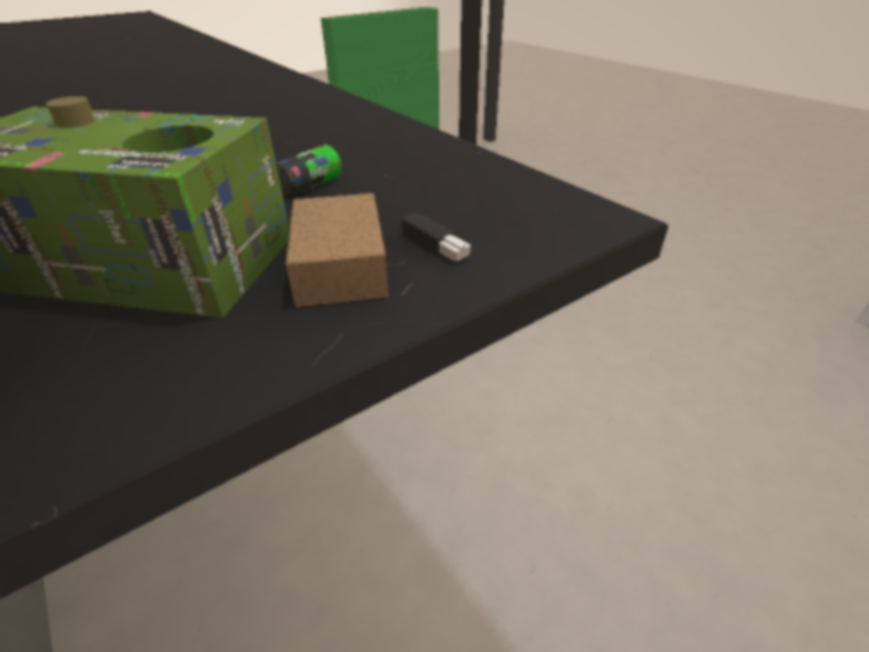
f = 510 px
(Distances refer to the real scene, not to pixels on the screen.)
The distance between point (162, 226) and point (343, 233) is 0.089m.
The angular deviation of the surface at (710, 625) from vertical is 90°.
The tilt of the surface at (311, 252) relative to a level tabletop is 1°.
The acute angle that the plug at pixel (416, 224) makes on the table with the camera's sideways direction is 50°.
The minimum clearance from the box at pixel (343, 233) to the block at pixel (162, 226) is 0.007m.
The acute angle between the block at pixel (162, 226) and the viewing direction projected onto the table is 79°.
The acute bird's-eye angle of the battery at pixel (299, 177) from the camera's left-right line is 52°.
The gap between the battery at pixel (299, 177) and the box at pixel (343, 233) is 0.061m.
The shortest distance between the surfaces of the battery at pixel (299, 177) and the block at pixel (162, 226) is 0.054m.
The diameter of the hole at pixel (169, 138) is 0.044m.
